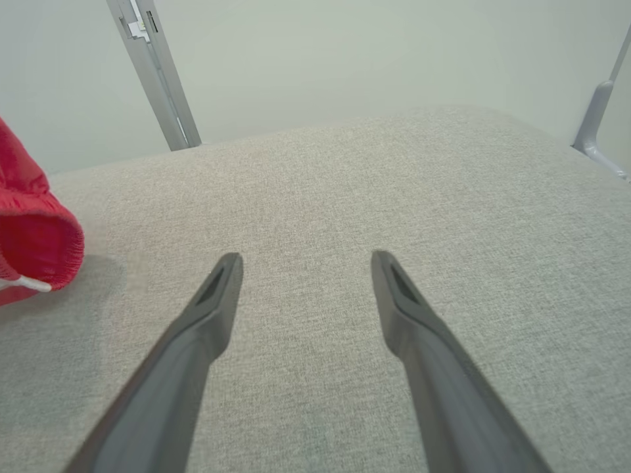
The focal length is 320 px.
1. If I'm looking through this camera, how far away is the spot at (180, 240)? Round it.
Approx. 25 cm.
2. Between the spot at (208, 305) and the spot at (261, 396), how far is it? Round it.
Approx. 10 cm.
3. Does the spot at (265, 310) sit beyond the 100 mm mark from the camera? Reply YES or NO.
YES.
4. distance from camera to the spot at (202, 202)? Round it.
Approx. 29 cm.
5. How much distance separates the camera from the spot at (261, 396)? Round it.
Approx. 16 cm.
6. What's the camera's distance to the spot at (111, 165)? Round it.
Approx. 37 cm.
